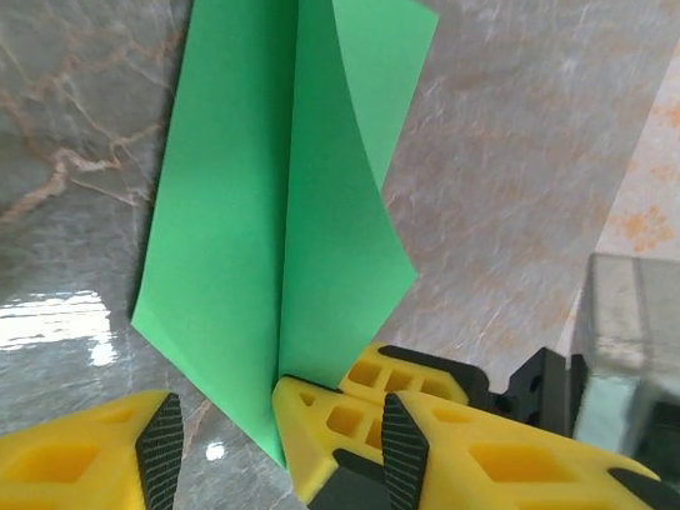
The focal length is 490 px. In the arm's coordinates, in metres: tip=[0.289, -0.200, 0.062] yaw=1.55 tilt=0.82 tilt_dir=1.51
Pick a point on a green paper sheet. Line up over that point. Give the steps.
Green paper sheet: at (276, 271)
Where the gripper would land: (139, 307)
Gap right in the image ~ 0.048 m
Gap up in the image ~ -0.012 m, after correcting for the viewing angle (in raw pixels, the point is above the landing spot)
Image right, in the arm's axes = (cos(yaw), sin(yaw)) = (cos(1.55), sin(1.55)) = (0.021, 1.000)
Image up, in the arm's axes = (-sin(yaw), cos(yaw)) = (-1.000, 0.021)
Move = gap right * image right + gap up * image up = 0.048 * (0.021, 1.000) + (-0.012) * (-1.000, 0.021) = (0.013, 0.048) m
New position = tip + move = (0.289, -0.200) + (0.013, 0.048) = (0.302, -0.152) m
Distance to move = sqrt(0.013**2 + 0.048**2) = 0.050 m
Lined up before moving (within 0.02 m)? 0.050 >= 0.02, so no
